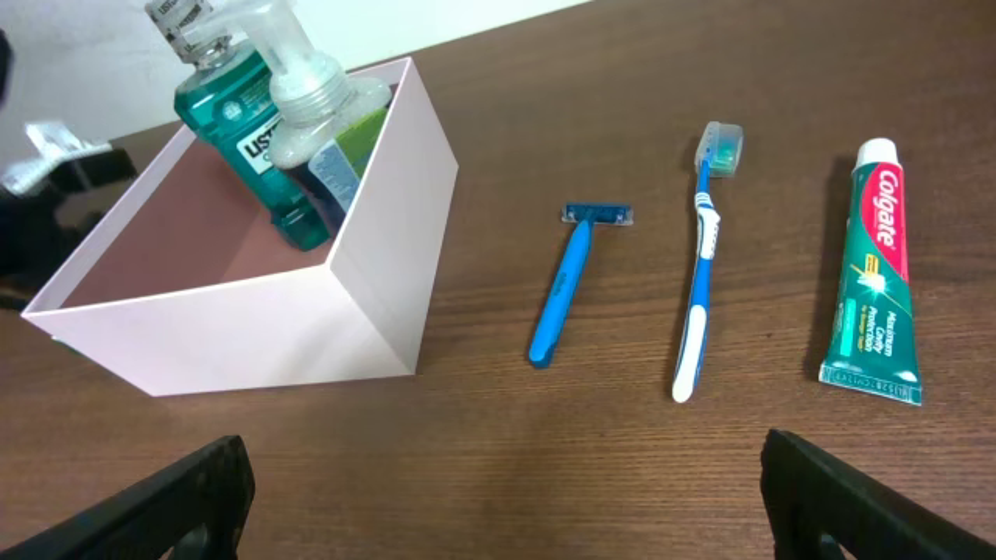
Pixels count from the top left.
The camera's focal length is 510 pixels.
forward reach from the fingertips to the toothpaste tube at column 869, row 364: 9.9 centimeters
the toothpaste tube left/right of gripper: Right
